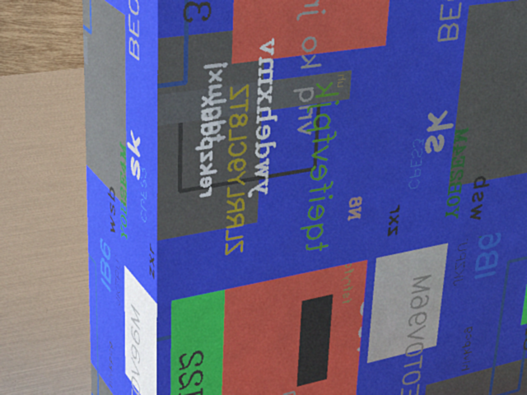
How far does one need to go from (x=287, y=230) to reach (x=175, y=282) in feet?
0.114

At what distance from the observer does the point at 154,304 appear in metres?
0.322

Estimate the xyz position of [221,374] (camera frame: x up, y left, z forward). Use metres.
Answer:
(-0.050, 0.012, 0.340)

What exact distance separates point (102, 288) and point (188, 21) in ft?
0.339

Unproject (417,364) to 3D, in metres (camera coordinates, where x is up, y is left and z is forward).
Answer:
(-0.052, -0.048, 0.375)

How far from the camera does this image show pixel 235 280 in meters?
0.329

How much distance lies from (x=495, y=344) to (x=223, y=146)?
5.13 inches

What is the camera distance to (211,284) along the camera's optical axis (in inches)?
12.84

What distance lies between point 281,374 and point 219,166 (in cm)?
7.3

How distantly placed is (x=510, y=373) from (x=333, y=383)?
0.071 m

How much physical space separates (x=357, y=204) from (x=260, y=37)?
0.062 metres

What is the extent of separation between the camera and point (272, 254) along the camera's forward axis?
33.2 centimetres

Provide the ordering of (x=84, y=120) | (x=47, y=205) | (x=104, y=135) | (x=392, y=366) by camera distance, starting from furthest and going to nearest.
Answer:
(x=84, y=120)
(x=47, y=205)
(x=392, y=366)
(x=104, y=135)

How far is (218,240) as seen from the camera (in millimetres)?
322

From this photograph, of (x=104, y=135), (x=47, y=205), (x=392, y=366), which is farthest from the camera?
(x=47, y=205)

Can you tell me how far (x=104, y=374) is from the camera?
0.373 metres

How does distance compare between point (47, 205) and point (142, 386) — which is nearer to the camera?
point (142, 386)

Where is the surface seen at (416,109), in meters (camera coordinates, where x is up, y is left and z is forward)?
(0.025, -0.043, 0.335)

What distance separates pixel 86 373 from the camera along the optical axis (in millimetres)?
606

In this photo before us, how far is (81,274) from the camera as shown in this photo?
702 mm

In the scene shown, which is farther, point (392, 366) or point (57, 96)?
point (57, 96)

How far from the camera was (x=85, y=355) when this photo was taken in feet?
2.040

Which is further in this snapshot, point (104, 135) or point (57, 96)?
point (57, 96)
